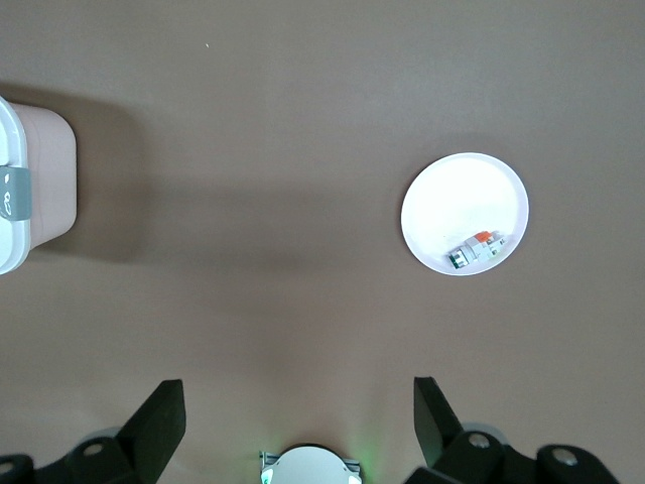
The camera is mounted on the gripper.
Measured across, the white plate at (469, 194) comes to 0.186 metres.
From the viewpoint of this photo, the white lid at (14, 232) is 0.477 metres away.
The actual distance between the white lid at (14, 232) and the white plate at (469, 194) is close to 0.610 metres.
